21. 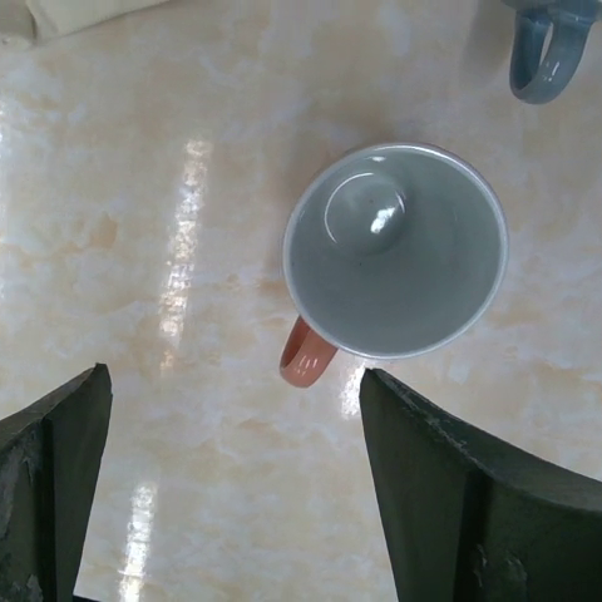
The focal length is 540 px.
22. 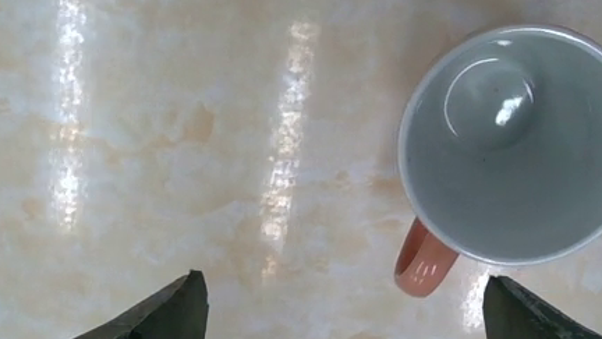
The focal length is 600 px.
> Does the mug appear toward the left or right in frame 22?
right
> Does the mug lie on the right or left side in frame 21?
right
